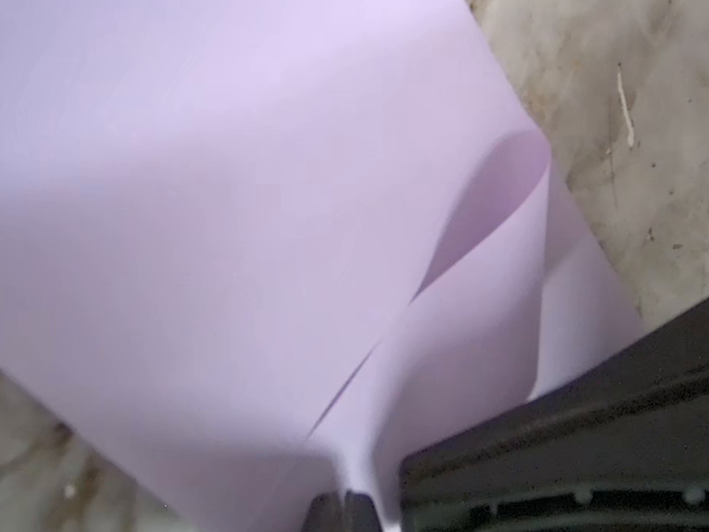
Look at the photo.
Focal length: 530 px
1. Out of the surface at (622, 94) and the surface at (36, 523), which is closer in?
the surface at (36, 523)
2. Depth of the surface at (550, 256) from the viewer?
12.2 centimetres
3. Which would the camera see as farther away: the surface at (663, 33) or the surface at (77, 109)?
the surface at (663, 33)
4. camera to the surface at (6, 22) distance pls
6.4 centimetres
